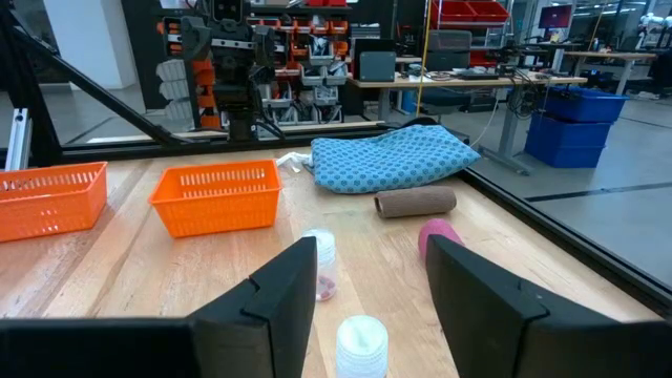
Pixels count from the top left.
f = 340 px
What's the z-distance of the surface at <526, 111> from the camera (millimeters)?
The surface at <526, 111> sits 2927mm from the camera.
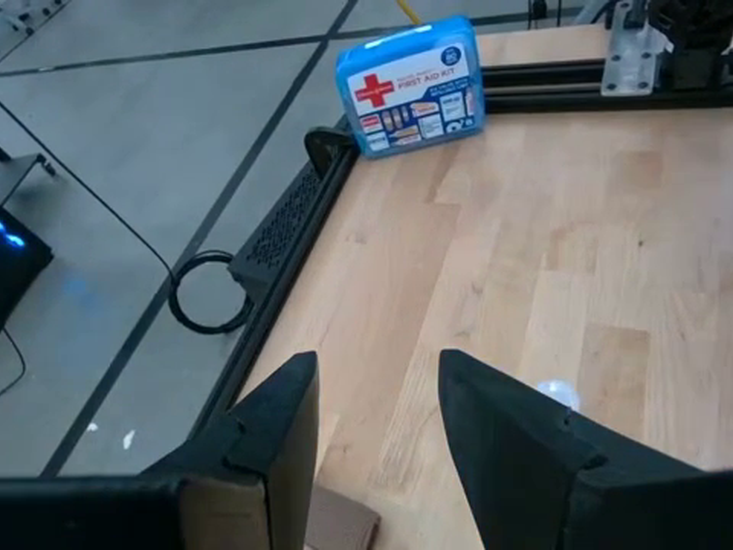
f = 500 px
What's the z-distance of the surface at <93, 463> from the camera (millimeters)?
The surface at <93, 463> sits 1531mm from the camera.
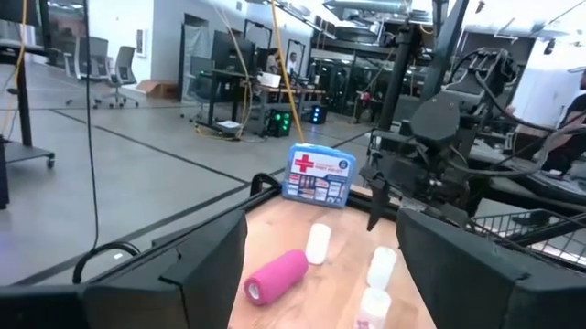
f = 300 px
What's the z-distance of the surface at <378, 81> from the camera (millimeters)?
The surface at <378, 81> sits 5657mm from the camera.
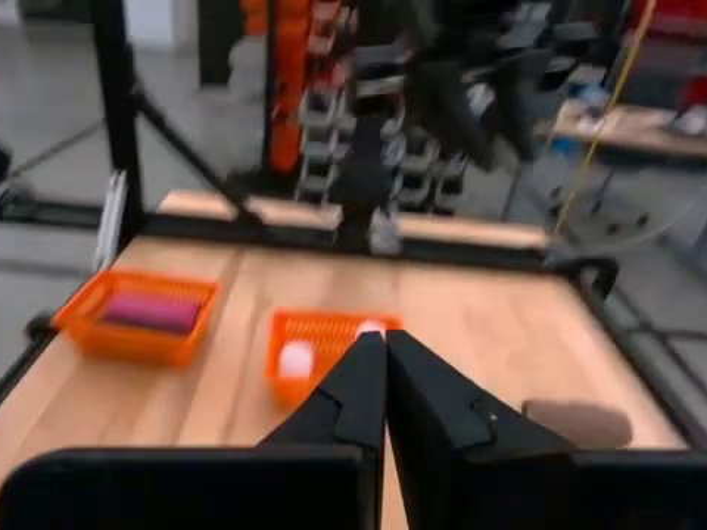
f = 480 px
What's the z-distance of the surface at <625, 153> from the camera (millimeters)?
The surface at <625, 153> sits 2939mm from the camera.
